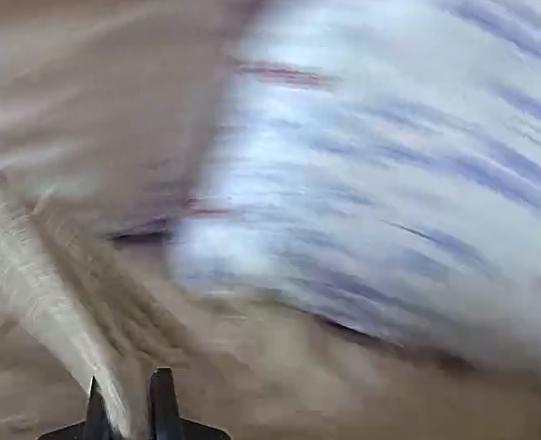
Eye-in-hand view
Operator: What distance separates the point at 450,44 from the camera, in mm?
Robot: 189 millimeters
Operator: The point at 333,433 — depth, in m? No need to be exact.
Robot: 0.19 meters
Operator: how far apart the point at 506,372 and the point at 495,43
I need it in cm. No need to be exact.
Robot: 15 centimeters
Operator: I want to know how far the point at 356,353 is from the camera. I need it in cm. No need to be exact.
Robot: 22 centimeters
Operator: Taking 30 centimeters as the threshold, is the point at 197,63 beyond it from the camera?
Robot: No
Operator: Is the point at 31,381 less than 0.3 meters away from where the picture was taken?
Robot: Yes
